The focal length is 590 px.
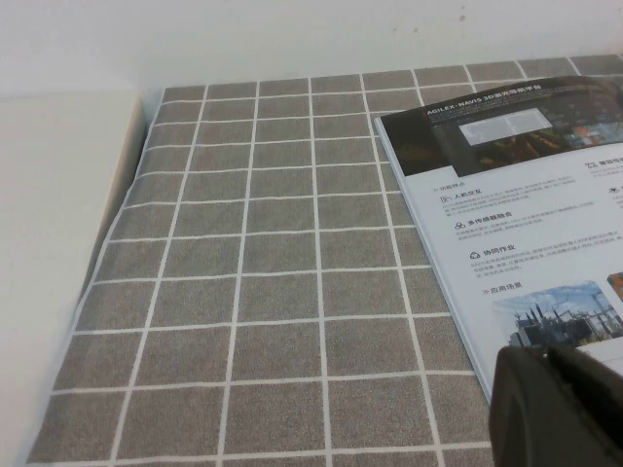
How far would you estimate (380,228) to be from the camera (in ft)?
1.332

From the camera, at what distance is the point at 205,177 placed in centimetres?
47.0

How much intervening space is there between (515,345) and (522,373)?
231 millimetres

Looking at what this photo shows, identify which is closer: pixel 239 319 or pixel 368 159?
pixel 239 319

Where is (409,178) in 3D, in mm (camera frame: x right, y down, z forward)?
(76, -47, 442)

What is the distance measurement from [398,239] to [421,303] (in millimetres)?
59

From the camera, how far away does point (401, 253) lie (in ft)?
1.261

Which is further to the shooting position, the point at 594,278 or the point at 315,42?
the point at 315,42

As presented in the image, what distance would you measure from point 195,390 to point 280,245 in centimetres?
12.2

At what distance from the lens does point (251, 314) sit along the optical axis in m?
0.353

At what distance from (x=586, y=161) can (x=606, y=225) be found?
6.9 cm

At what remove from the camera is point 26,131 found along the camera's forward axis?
54.7 cm

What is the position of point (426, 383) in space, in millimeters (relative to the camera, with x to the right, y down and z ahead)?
(62, 75, 307)

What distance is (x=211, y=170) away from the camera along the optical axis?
47.7cm

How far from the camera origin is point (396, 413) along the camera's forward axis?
0.295 metres

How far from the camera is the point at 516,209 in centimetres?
38.8

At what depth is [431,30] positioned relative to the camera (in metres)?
0.566

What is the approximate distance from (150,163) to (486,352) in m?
0.313

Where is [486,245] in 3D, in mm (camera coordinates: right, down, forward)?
(111, 3, 369)

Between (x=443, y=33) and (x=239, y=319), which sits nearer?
(x=239, y=319)

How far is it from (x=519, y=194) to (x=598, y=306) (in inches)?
4.17
